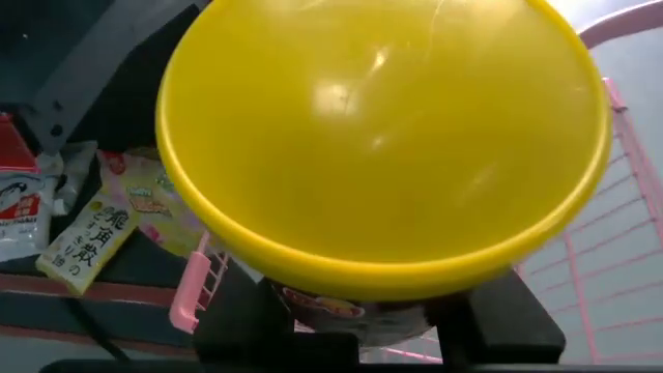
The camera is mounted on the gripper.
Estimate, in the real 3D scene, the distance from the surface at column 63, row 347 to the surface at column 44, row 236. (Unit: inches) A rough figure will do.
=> Straight line: 22 inches.
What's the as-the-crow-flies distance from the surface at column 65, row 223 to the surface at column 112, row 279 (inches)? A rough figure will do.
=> Somewhere around 7 inches.
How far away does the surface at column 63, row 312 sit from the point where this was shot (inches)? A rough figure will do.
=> About 38 inches from the camera.
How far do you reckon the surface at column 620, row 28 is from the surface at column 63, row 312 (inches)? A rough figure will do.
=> Best guess: 52 inches.
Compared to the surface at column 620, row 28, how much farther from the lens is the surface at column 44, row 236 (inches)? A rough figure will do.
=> About 11 inches further away.
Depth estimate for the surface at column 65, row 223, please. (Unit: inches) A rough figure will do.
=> The depth is 26 inches.
